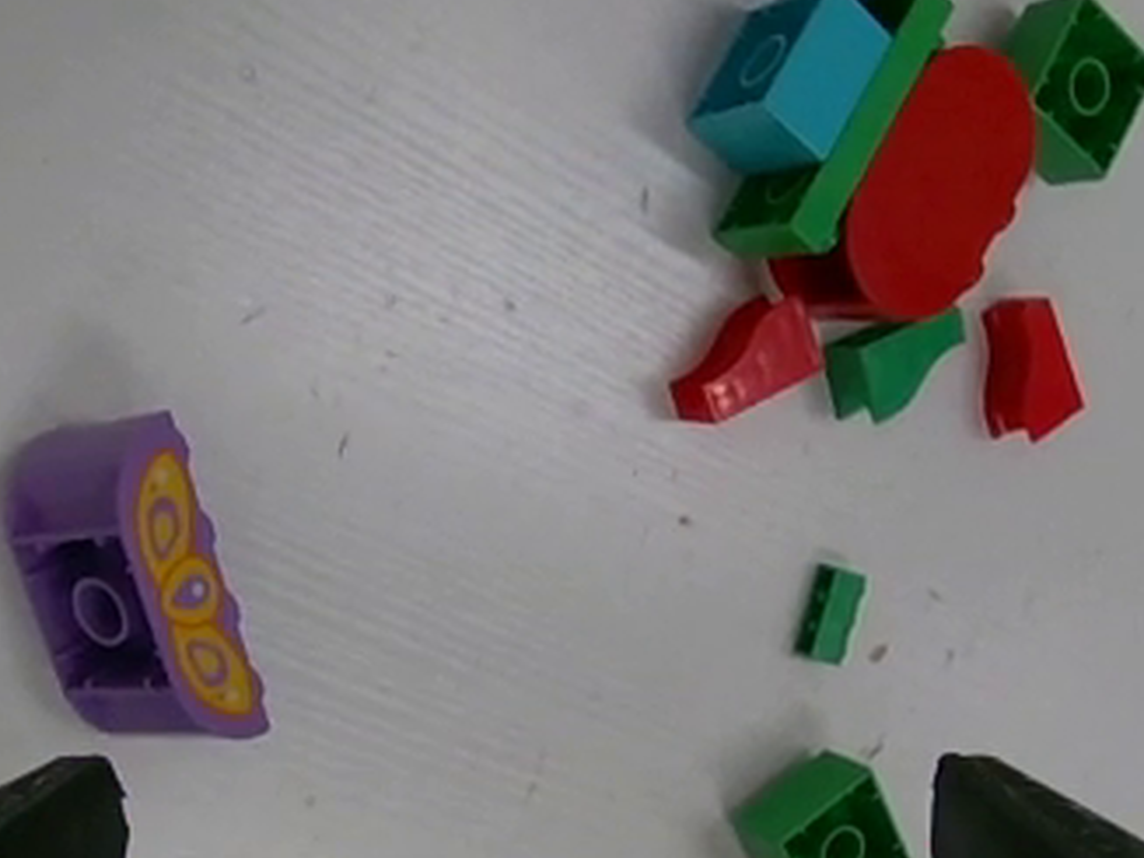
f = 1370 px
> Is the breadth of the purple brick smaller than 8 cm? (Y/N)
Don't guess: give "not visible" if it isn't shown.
Y
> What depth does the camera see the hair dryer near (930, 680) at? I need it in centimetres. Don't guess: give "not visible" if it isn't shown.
not visible
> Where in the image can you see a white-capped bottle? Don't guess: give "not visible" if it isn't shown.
not visible
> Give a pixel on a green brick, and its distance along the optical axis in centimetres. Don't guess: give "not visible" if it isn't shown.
(820, 838), 33.7 cm
